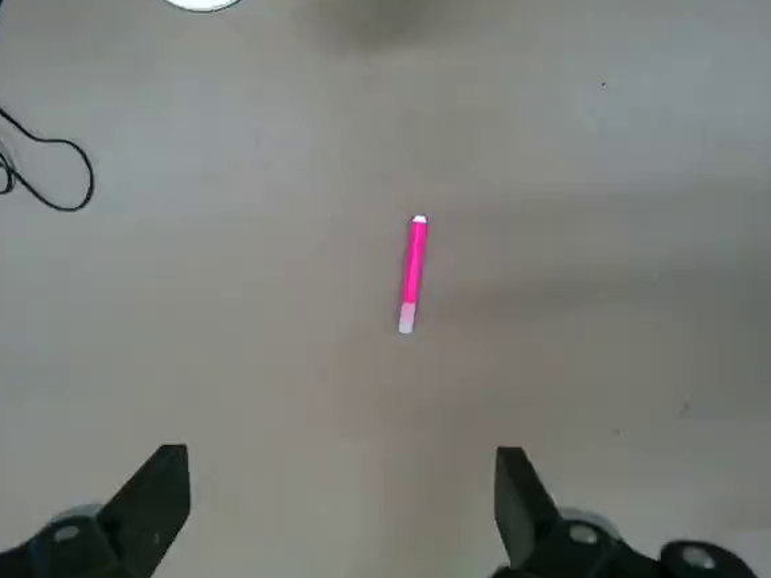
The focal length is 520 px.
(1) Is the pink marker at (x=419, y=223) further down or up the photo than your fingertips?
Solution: up
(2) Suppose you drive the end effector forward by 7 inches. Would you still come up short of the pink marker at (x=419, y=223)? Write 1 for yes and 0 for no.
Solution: 1
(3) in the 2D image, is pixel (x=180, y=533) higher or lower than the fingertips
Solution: lower
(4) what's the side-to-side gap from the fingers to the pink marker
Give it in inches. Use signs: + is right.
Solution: +2.0
